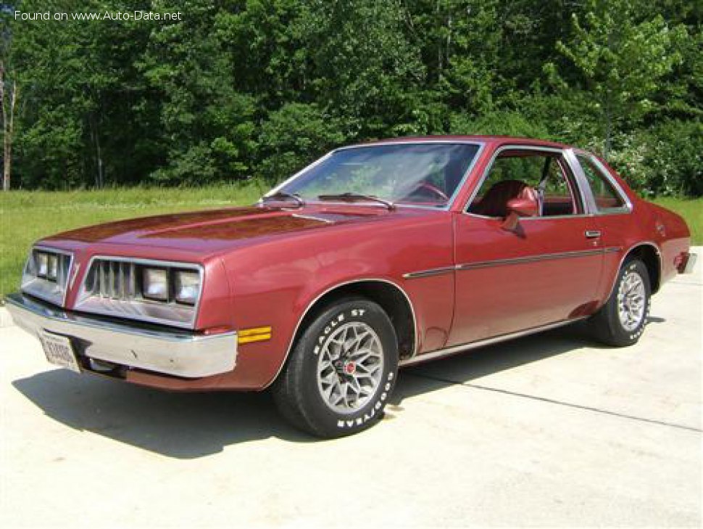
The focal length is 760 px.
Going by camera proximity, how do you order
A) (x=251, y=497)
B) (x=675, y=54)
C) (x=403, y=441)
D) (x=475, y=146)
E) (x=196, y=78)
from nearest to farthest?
(x=251, y=497) → (x=403, y=441) → (x=475, y=146) → (x=675, y=54) → (x=196, y=78)

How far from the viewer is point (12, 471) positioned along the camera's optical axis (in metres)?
3.60

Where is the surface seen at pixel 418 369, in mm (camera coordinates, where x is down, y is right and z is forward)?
(753, 480, 5426)

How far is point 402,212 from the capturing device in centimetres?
452

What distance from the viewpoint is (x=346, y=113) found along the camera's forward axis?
37.2 meters

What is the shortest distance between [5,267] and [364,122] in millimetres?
29499

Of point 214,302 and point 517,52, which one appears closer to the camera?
point 214,302

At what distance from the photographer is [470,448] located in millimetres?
3910

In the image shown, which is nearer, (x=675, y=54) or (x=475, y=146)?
(x=475, y=146)

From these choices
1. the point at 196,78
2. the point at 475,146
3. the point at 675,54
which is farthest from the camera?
the point at 196,78

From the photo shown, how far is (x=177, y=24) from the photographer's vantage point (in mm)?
38781

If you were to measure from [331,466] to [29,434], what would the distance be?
1.71m

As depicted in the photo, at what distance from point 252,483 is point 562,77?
39.3 m

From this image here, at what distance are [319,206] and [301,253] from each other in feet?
4.08

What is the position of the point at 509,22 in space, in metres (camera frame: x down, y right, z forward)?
(-13.25, 8.67, 41.44)

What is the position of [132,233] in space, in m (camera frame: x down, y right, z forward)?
(-0.17, -1.19, 4.12)

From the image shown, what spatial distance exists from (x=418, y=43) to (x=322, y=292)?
37040 mm

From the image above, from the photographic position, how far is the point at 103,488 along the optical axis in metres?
3.40

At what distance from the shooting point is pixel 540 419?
14.3 ft

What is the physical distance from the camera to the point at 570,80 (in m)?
39.3

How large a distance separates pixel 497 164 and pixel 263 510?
3070mm

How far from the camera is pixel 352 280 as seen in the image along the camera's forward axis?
3910mm

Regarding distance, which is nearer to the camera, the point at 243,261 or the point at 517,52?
the point at 243,261
